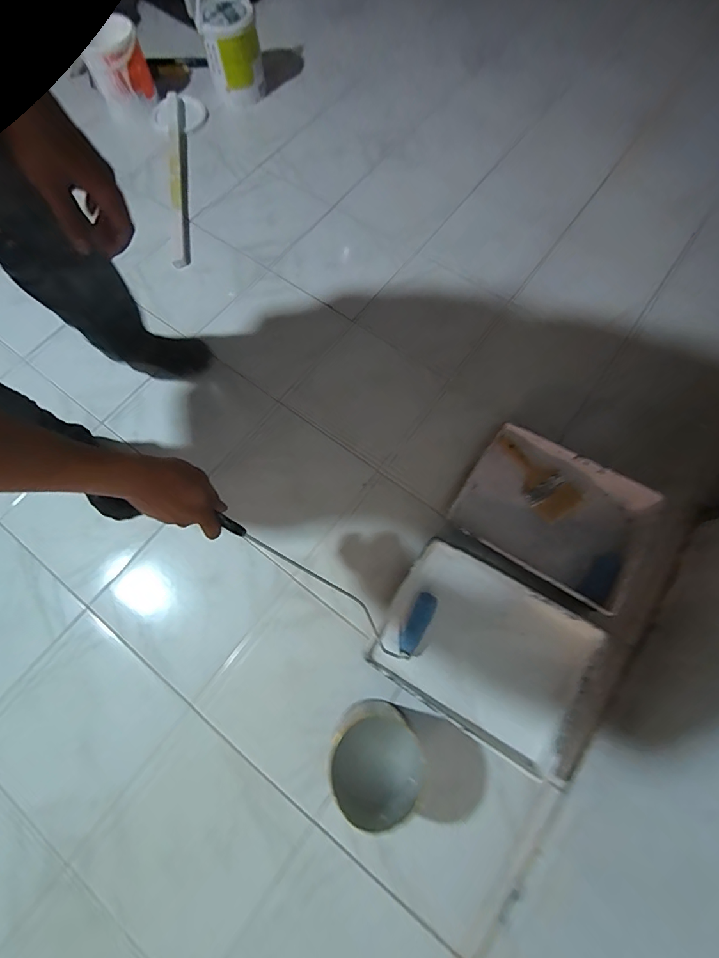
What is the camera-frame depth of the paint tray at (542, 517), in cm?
90.7
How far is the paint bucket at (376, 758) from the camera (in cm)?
72.0
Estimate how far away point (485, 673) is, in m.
0.78
